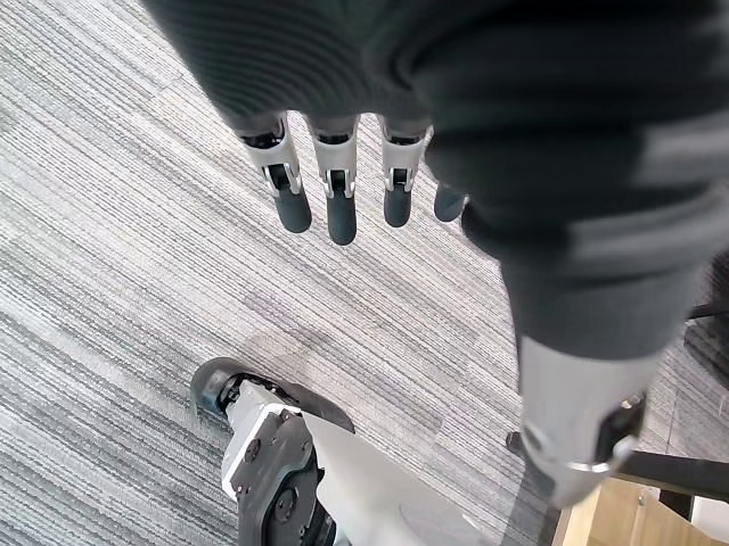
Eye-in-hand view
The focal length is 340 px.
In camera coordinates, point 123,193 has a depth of 41.9 cm.
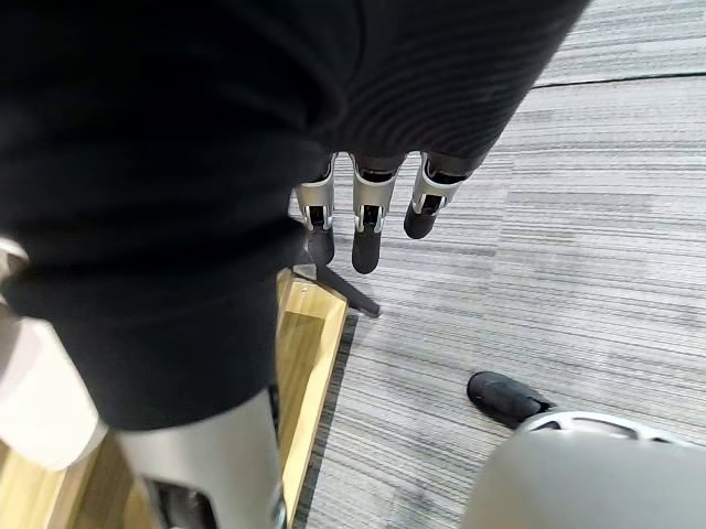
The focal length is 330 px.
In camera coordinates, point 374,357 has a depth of 60.6 cm.
